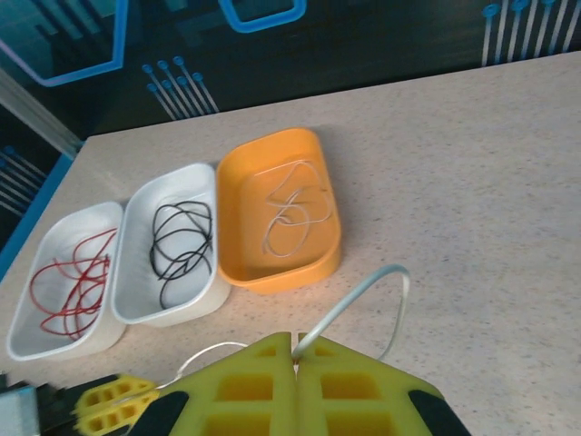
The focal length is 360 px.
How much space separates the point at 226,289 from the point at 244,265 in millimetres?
47

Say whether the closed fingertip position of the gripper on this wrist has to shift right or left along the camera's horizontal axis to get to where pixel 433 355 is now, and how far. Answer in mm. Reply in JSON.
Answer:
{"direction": "right", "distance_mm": 148}

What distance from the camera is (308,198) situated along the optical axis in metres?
0.535

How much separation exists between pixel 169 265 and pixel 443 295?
1.290 feet

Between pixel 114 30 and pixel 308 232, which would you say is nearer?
pixel 308 232

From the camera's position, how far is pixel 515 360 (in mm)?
347

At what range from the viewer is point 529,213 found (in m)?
0.419

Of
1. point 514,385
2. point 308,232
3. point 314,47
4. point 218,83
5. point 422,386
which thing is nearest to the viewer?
point 422,386

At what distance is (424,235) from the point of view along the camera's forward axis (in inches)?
17.63

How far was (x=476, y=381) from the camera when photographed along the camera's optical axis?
13.70 inches

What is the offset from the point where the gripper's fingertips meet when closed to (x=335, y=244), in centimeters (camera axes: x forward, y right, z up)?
(31.4, 4.8, 0.8)

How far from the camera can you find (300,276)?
41.9cm

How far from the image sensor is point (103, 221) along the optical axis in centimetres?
62.3

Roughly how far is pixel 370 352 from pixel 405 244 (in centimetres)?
14.1

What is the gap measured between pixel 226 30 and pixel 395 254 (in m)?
0.461

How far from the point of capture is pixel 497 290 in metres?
0.386

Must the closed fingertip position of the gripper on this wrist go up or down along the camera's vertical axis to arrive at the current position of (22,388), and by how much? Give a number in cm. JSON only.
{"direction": "down", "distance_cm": 7.5}

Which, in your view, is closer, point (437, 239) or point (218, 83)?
point (437, 239)

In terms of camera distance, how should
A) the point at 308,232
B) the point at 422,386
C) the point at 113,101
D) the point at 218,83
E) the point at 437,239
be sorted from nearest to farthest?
the point at 422,386, the point at 437,239, the point at 308,232, the point at 218,83, the point at 113,101

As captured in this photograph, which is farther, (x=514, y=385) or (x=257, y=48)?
(x=257, y=48)

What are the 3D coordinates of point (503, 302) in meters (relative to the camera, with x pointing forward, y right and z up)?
(0.378, 0.227, -0.086)

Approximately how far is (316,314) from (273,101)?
0.446 meters

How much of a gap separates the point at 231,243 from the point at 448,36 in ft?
1.511

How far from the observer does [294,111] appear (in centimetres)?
66.4

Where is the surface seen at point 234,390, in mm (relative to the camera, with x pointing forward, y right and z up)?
(72, -12, -34)

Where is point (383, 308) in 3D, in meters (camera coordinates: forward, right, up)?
(0.415, 0.107, -0.101)

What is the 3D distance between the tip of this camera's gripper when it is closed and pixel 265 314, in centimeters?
37.8
